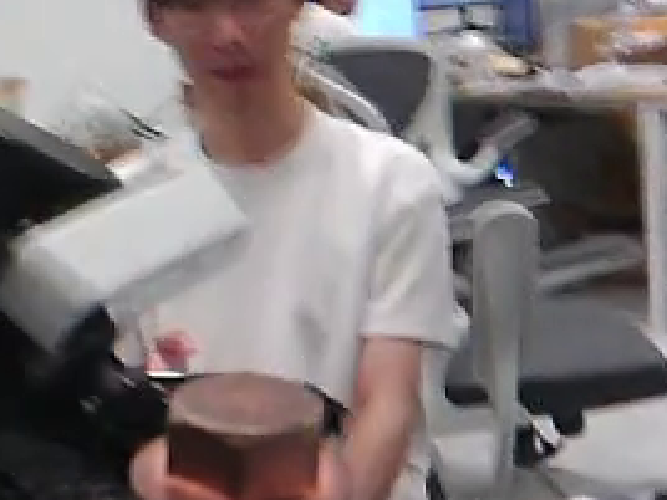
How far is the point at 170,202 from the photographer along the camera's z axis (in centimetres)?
30.4

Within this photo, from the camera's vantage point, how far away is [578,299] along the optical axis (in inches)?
100.79

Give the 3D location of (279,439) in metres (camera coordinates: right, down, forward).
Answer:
(-0.004, 0.015, 0.092)

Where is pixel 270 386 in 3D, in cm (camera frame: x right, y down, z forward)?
(-0.5, 1.1, 9.9)

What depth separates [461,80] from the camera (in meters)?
3.920

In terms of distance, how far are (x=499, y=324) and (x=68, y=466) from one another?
1.134 metres

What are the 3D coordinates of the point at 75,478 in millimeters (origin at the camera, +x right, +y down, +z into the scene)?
(-65, 58, 298)

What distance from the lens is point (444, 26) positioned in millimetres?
4804

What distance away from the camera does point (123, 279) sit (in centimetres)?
28.3

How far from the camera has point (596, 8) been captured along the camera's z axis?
3.800 m

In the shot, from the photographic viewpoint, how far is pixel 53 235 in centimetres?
28.0

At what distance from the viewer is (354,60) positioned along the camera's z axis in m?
3.489

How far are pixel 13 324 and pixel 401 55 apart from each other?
10.937 feet

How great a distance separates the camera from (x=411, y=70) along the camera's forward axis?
11.744ft
